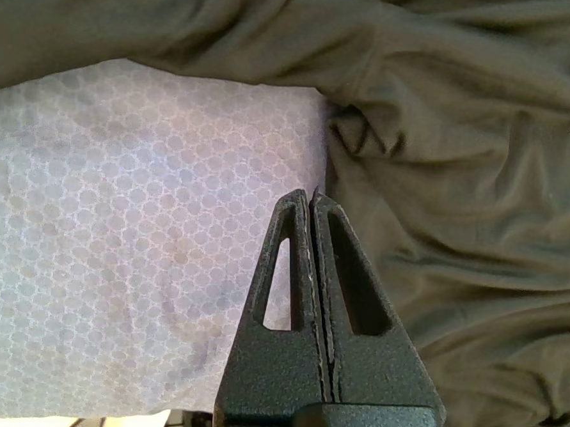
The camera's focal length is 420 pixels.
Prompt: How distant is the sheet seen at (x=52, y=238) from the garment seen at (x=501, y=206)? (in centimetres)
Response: 23.4

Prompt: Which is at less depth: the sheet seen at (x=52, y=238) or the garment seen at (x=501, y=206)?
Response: sheet

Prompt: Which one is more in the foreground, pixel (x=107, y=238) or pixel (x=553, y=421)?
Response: pixel (x=107, y=238)

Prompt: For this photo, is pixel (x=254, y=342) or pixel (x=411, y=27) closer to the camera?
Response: pixel (x=254, y=342)

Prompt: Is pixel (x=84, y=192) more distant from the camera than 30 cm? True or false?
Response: false

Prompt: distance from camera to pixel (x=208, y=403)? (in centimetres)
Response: 26.4

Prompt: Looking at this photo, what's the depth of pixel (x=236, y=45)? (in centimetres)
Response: 16.8

